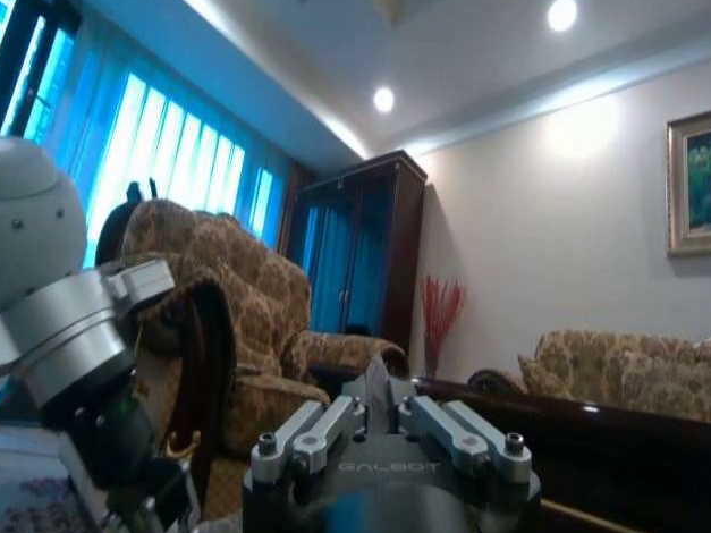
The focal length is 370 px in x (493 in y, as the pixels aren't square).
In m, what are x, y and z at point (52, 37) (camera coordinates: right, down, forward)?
(-2.302, -1.301, 2.808)

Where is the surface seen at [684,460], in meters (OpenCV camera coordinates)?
(0.379, 0.168, 0.415)

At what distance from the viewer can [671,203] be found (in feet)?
7.086

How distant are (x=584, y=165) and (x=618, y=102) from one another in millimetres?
372

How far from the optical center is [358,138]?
3.915 metres

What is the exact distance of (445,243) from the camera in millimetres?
3189

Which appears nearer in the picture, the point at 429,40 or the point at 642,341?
the point at 642,341

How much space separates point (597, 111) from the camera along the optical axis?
8.483ft

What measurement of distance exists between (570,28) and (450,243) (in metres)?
1.420

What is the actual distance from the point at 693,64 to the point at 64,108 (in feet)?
14.467

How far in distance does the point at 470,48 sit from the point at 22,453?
10.774 ft

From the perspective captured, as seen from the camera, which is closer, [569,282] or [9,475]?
[9,475]

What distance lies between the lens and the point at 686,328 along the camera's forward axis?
198.8cm

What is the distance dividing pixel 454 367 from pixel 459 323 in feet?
0.876

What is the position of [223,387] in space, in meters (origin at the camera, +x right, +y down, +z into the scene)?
(-0.392, 0.269, 1.090)

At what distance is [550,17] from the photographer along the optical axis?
249.0 cm

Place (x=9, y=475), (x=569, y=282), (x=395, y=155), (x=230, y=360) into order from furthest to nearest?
(x=395, y=155)
(x=569, y=282)
(x=9, y=475)
(x=230, y=360)

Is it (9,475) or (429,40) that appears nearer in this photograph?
(9,475)

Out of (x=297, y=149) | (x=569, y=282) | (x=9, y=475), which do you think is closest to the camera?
(x=9, y=475)

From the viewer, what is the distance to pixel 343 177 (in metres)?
3.643

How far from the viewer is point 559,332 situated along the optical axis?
7.094ft

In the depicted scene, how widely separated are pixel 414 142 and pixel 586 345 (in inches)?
88.83

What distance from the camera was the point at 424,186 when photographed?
3489 millimetres
